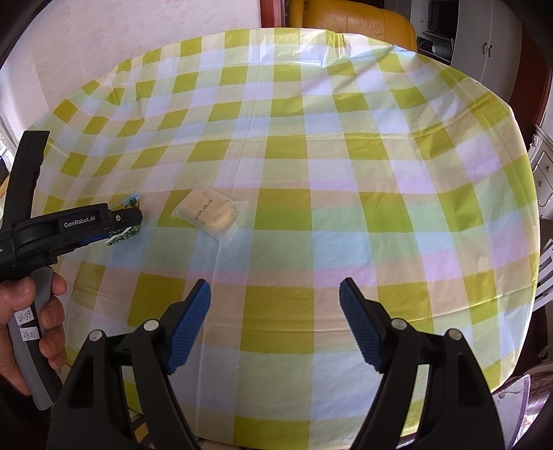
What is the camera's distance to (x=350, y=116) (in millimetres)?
293

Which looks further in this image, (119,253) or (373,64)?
(373,64)

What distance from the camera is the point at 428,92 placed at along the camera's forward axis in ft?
0.790

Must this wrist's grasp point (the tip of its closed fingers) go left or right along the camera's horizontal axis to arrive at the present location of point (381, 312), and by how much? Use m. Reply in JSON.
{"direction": "right", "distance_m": 0.045}

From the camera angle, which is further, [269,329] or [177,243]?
[177,243]

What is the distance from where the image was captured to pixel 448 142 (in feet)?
0.676

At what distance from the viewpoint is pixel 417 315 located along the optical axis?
0.477 ft

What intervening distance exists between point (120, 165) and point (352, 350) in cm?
42.4

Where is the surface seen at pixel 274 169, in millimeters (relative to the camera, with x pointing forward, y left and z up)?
(253, 2, 71)

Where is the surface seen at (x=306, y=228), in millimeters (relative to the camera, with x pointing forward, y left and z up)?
(203, -29, -1)

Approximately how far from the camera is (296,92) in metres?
0.337

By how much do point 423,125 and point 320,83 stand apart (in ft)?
0.664

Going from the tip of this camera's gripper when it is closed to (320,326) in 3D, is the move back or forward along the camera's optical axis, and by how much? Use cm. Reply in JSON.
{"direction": "forward", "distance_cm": 2.1}

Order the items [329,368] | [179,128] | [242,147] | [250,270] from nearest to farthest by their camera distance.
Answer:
[329,368]
[250,270]
[242,147]
[179,128]

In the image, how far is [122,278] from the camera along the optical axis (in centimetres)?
17.6

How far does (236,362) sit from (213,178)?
0.203 meters

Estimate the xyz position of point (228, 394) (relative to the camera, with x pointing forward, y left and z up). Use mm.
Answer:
(121, 35, -124)

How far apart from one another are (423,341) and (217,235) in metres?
0.183

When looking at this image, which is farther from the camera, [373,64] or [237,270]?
[373,64]

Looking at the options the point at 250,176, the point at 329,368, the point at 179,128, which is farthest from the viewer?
the point at 179,128

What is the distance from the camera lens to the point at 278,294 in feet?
0.549

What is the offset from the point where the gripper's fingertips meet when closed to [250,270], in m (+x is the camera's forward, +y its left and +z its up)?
(0.051, 0.023, 0.000)

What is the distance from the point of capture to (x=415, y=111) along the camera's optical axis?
0.838ft

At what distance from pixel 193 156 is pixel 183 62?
0.306 m

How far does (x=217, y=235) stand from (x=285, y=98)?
0.288 metres

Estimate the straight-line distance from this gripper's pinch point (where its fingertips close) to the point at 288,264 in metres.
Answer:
0.054

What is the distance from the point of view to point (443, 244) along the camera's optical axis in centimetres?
18.0
